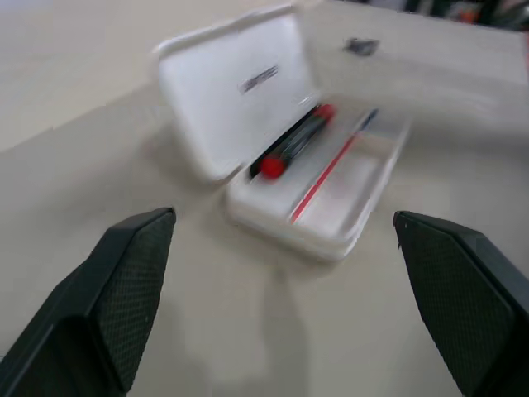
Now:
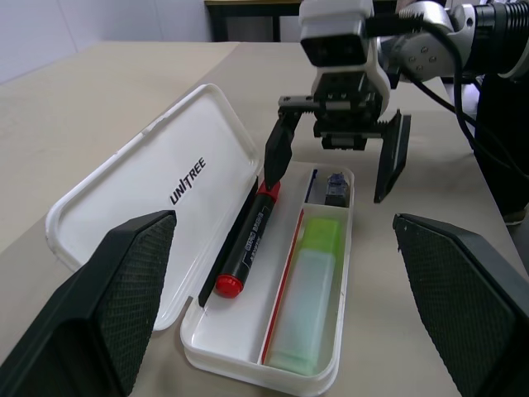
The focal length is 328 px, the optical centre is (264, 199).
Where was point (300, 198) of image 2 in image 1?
[352, 128]
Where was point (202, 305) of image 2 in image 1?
[249, 179]
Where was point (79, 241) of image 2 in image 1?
[174, 80]
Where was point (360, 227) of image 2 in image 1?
[402, 161]
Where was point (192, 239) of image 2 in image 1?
[252, 126]
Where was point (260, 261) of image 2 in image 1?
[304, 162]
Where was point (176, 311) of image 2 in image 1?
[229, 171]
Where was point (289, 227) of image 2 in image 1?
[337, 146]
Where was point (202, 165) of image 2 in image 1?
[274, 72]
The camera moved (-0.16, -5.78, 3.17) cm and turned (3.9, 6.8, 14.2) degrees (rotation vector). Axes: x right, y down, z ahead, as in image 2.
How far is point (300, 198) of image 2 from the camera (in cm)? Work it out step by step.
Same point in image 1: (352, 128)
Lens distortion: small
With the camera's turn undone = (352, 128) rotated by (-3.9, -6.8, -14.2) degrees = (294, 138)
Shift in y = 138 − 198 = -60 px
Pixels from centre = 138 − 199 = -61 px
Depth = (focal length × move down − pixels from centre × move ahead) ÷ shift = (328 × (-5.78) − (-61) × 3.17) ÷ (-60) = (-1895.84 − (-193.37)) ÷ (-60) = -1702.47 ÷ (-60) = 28.4 cm
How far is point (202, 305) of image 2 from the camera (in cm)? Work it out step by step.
Same point in image 1: (249, 179)
Lens distortion: small
With the camera's turn undone = (249, 179) rotated by (-3.9, -6.8, -14.2) degrees = (208, 210)
Shift in y = 210 − 305 = -95 px
Pixels from centre = 210 − 199 = 11 px
Depth = (focal length × move down − pixels from centre × move ahead) ÷ shift = (328 × (-5.78) − 11 × 3.17) ÷ (-95) = (-1895.84 − 34.87) ÷ (-95) = -1930.71 ÷ (-95) = 20.3 cm
